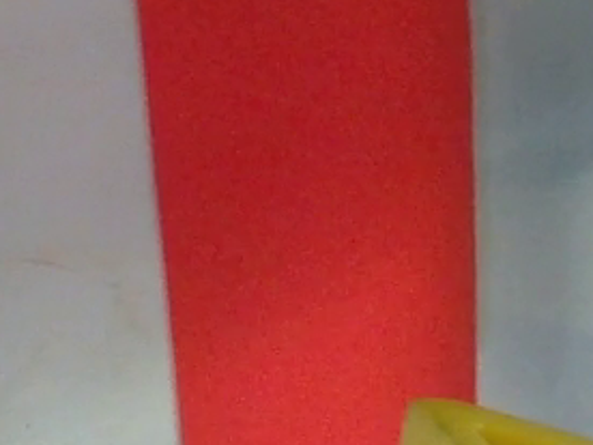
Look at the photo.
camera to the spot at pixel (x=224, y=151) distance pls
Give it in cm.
Roughly 16.7 cm
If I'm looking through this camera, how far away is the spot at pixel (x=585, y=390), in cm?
Roughly 31.3 cm
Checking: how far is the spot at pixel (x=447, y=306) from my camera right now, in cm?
Roughly 23.9 cm
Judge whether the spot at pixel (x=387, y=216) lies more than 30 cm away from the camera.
No
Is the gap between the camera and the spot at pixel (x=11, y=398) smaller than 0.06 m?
No
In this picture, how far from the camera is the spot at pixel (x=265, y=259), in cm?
Roughly 18.2 cm
